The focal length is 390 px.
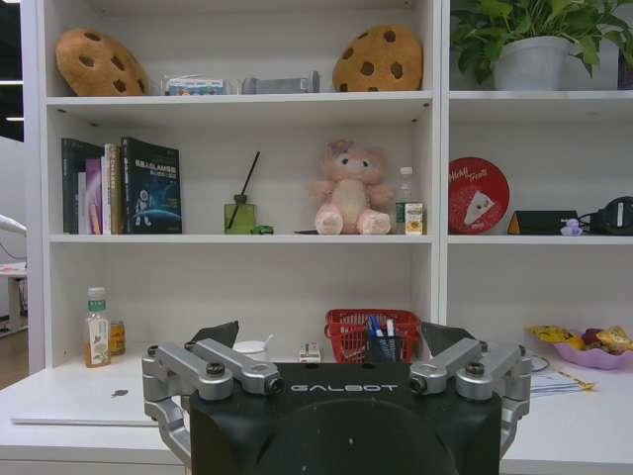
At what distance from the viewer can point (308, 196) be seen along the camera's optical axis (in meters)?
1.177

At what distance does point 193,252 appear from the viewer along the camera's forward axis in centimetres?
120.1

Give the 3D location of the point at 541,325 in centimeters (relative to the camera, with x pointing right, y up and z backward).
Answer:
(69.2, -25.5, -116.0)

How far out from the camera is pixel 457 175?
1.082m

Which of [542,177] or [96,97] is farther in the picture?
[542,177]

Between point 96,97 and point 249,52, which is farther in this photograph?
point 249,52

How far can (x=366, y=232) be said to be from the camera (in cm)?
98.8

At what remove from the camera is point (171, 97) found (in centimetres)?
94.5

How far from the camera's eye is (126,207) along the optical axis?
101.4 cm

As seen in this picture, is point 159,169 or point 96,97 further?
point 159,169

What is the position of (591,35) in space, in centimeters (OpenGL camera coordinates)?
(62.8, 46.1, -86.2)

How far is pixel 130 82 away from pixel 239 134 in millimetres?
325

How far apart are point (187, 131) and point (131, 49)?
12.08 inches

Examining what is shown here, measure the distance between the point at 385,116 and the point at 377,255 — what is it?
403 millimetres

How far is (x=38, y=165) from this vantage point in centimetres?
115.6

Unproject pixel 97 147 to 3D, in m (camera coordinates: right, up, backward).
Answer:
(-0.625, 0.270, -1.120)

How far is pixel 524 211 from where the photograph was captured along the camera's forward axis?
41.81 inches

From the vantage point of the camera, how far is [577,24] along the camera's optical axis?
0.888 m

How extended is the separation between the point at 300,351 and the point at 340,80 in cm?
76.1

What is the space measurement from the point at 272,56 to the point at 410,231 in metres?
0.671

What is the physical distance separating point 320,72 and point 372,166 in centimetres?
33.4
